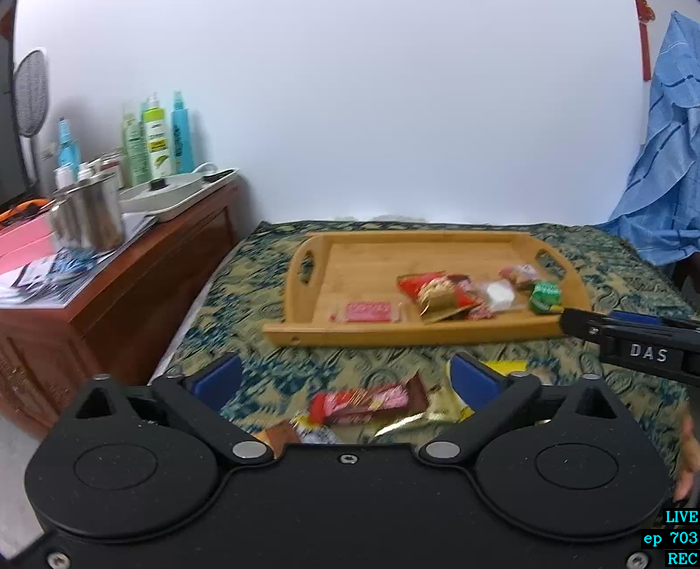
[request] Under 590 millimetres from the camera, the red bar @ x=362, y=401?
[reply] yep
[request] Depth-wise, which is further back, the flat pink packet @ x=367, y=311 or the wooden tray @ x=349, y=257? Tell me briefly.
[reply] The wooden tray, it's more distant.
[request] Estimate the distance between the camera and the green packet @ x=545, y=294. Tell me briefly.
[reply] 316 millimetres or so.
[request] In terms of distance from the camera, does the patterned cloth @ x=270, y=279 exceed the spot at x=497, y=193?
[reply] nope
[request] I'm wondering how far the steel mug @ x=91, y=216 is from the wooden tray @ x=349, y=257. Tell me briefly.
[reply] It's about 358 millimetres.
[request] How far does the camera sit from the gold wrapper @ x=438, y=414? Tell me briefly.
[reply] Roughly 232 millimetres from the viewpoint.
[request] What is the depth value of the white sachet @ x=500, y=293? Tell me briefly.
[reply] Maybe 339 millimetres.
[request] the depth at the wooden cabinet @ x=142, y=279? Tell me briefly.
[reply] Around 337 millimetres.
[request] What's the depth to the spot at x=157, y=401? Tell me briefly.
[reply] Depth: 78 millimetres.
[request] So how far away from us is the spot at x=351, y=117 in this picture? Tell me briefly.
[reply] That's 609 millimetres.
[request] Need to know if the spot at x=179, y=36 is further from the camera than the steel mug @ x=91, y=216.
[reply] yep
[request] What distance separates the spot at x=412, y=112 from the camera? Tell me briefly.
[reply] I'd estimate 597 millimetres.
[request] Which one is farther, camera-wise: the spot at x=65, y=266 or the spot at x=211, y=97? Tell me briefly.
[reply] Probably the spot at x=211, y=97.
